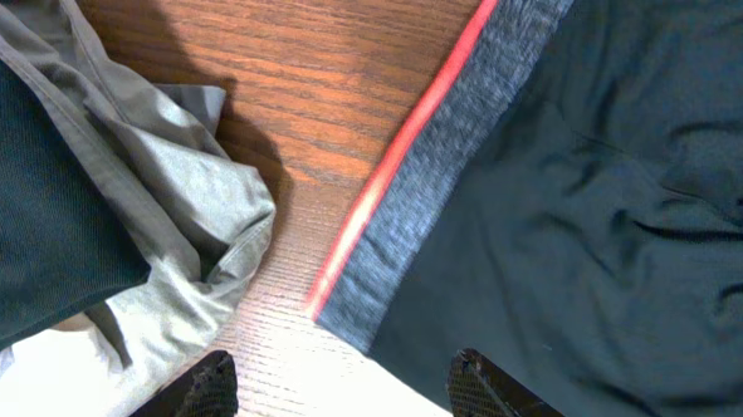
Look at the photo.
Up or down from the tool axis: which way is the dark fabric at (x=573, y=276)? Down.
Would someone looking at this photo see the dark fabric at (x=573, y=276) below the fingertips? No.
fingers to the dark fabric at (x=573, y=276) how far 20.8 centimetres.
